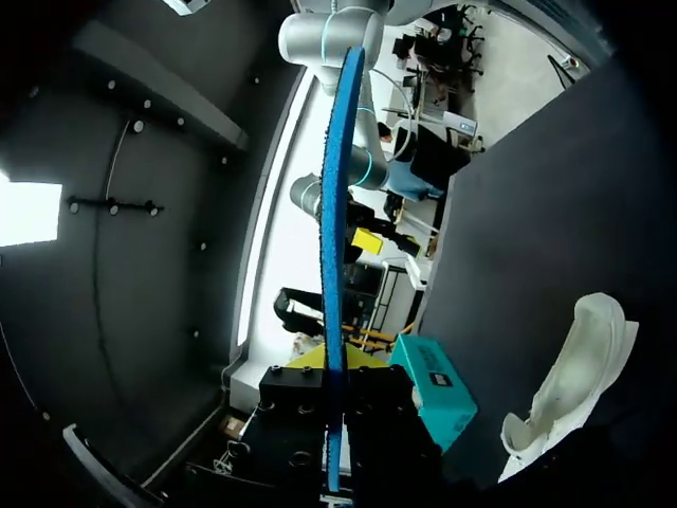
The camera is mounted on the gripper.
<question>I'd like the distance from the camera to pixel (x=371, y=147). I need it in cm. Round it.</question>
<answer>The depth is 55 centimeters.</answer>
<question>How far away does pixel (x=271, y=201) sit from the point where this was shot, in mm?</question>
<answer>Its depth is about 3087 millimeters.</answer>
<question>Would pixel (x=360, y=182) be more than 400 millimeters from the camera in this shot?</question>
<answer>Yes.</answer>
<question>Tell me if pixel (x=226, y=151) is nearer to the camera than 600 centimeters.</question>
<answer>Yes.</answer>
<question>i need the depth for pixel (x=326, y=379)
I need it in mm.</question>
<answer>Roughly 83 millimeters from the viewpoint.</answer>
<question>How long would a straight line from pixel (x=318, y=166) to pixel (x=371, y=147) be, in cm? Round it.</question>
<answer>Around 280 centimeters.</answer>
